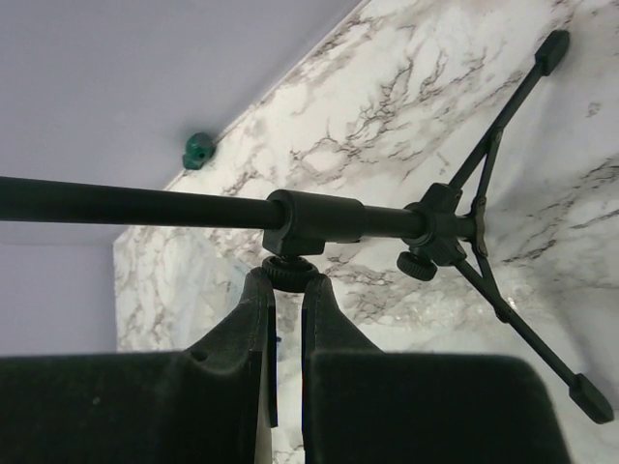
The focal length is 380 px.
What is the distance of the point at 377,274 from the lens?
11.71 inches

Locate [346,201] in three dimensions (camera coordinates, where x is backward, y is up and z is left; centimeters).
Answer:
(-15.1, 1.3, -1.4)

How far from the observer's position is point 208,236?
509 millimetres

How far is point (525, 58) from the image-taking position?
22.2 centimetres

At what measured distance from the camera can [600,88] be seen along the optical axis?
0.195 metres

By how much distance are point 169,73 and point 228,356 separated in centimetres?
38.0

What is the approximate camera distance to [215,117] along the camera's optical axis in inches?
18.37

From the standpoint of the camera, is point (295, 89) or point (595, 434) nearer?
point (595, 434)

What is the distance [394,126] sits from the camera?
292 mm

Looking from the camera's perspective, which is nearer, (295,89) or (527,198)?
(527,198)

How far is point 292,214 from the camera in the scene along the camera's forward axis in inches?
5.16

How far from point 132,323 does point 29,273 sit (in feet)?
0.873

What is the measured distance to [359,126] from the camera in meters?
0.318

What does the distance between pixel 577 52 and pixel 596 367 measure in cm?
16.7

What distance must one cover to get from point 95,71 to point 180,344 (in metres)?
0.382

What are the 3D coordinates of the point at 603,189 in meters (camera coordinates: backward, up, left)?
(-0.192, 0.023, -0.149)

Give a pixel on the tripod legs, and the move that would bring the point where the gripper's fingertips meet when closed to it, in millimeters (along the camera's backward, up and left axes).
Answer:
(531, 335), offset (-51, -34, -123)

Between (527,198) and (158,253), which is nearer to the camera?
(527,198)

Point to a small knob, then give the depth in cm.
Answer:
(288, 272), 13.4 cm
